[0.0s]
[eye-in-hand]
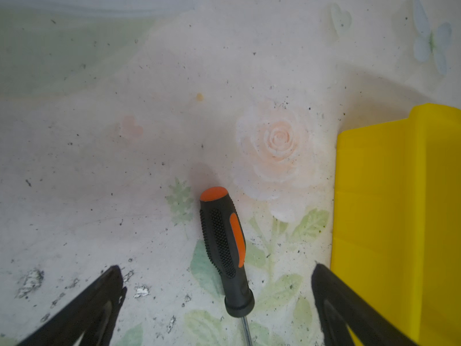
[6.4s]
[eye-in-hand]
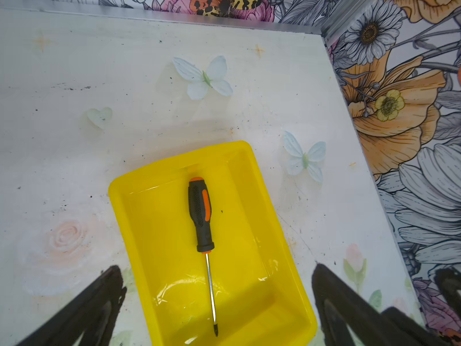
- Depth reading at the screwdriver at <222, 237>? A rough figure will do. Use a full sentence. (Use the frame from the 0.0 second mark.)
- Measured from the camera, the screwdriver at <222, 237> is 14 cm away.
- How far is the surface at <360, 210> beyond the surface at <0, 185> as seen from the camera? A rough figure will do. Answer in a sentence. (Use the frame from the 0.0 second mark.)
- The depth of the surface at <360, 210> minus the depth of the surface at <0, 185> comes out to 8 cm.
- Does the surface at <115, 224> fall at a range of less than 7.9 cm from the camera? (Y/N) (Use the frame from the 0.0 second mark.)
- N
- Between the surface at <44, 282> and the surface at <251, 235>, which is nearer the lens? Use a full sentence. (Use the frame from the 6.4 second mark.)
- Out of the surface at <251, 235> and the surface at <44, 282>, closest to the camera is the surface at <44, 282>.
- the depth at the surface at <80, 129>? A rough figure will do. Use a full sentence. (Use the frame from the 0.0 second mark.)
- The surface at <80, 129> appears at a camera distance of 13 cm.
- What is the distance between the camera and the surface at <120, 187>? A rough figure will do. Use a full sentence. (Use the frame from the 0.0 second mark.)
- Looking through the camera, the surface at <120, 187> is about 14 cm away.
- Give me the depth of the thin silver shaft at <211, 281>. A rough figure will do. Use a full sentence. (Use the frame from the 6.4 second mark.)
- The distance between the lens and the thin silver shaft at <211, 281> is 28 cm.
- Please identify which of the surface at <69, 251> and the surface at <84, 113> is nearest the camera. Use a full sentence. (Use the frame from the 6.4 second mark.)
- The surface at <69, 251> and the surface at <84, 113> differ in depth, and the closer of them is the surface at <69, 251>.
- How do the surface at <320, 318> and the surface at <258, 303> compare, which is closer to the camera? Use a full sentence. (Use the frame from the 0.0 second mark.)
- Of the two, the surface at <320, 318> and the surface at <258, 303>, the one nearest the camera is the surface at <320, 318>.
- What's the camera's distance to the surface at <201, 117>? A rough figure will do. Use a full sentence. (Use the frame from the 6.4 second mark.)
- The distance between the lens and the surface at <201, 117> is 34 cm.
